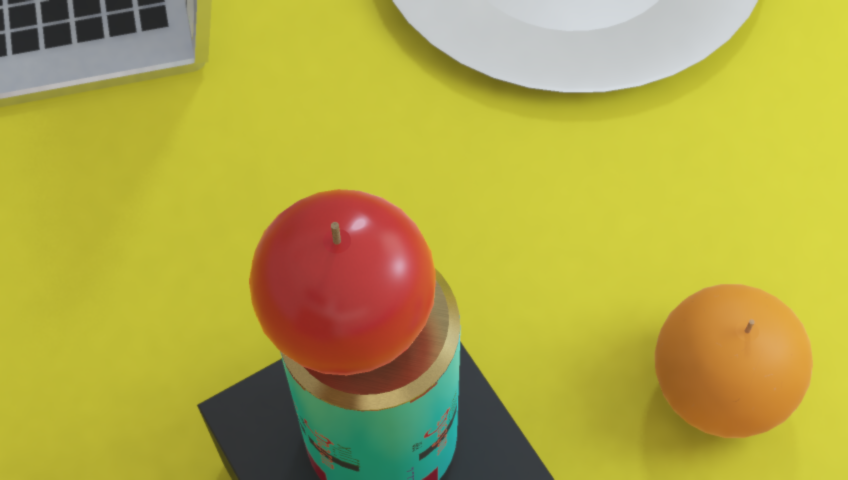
Pixel (x=274, y=374) sits 58.7 cm from the camera.
Checking pixel (x=816, y=201) against pixel (x=785, y=397), the farther from the camera turns out to be pixel (x=816, y=201).
From the viewpoint of this photo, pixel (x=520, y=55) is 75.9 cm away.
